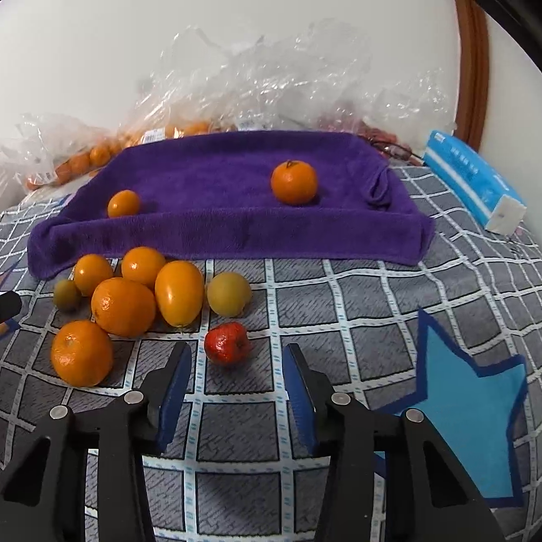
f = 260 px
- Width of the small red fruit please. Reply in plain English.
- The physical width of the small red fruit comes out to 2.3 cm.
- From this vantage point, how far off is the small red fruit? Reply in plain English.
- The range from the camera to the small red fruit is 12.5 cm.
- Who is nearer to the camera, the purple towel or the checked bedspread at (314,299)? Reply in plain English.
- Of the purple towel and the checked bedspread, nearest the camera position is the checked bedspread.
